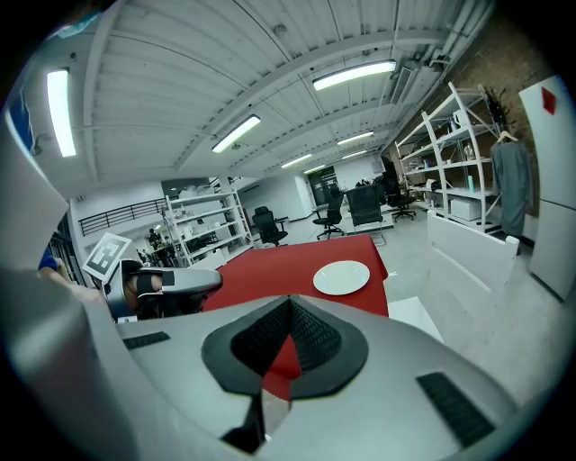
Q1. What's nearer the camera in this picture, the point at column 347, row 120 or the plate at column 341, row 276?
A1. the plate at column 341, row 276

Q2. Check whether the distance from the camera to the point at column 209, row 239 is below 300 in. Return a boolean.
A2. true

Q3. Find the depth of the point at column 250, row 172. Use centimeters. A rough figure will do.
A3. 515 cm

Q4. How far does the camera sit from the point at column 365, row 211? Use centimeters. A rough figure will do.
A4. 201 cm

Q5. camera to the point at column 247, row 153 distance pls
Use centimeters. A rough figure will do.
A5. 391 cm

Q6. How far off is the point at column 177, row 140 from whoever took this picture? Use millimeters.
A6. 1970 mm

